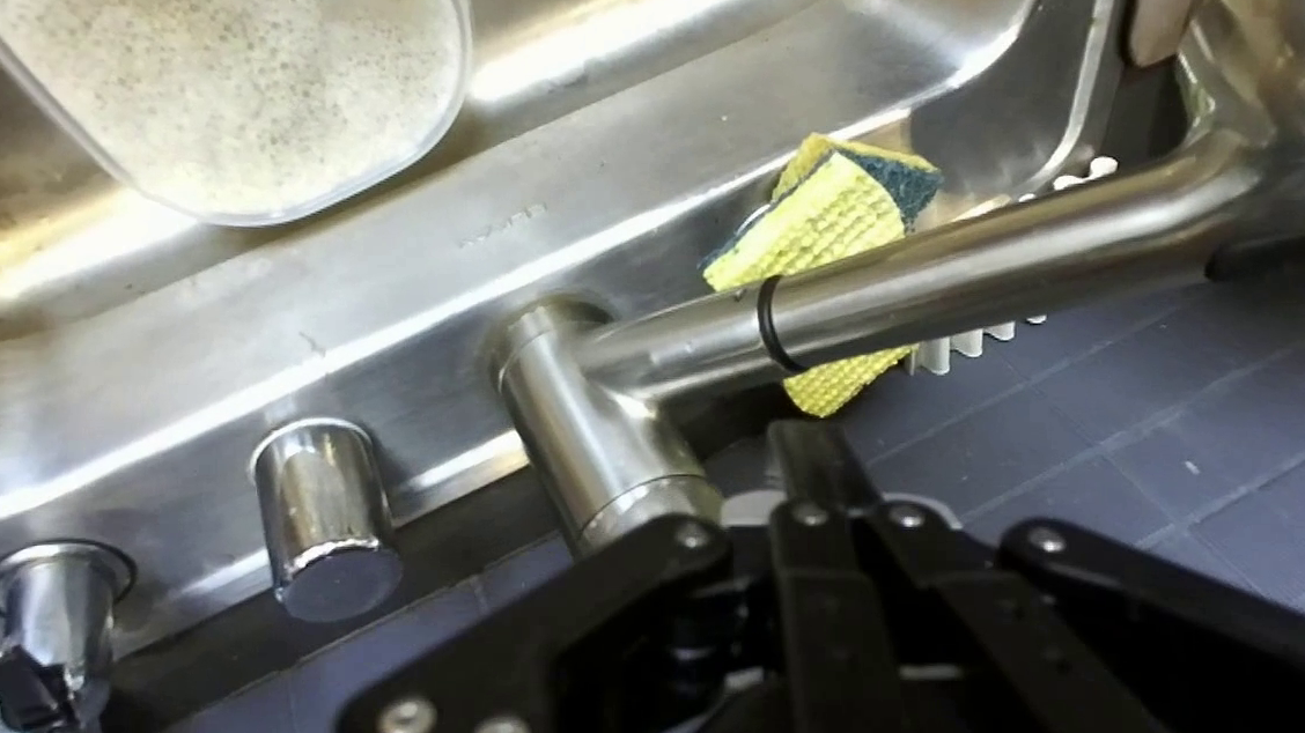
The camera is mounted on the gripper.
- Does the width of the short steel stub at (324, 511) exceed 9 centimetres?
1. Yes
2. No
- 2
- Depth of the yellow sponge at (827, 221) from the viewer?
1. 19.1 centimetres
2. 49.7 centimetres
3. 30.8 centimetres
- 3
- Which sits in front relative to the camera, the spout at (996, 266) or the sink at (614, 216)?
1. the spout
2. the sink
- 1
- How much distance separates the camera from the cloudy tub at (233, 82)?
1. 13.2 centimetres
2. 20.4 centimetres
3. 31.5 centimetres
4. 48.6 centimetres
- 3
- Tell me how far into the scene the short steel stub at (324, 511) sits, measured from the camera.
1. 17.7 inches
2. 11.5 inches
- 2
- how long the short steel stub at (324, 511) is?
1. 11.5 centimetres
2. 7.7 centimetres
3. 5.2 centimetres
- 2
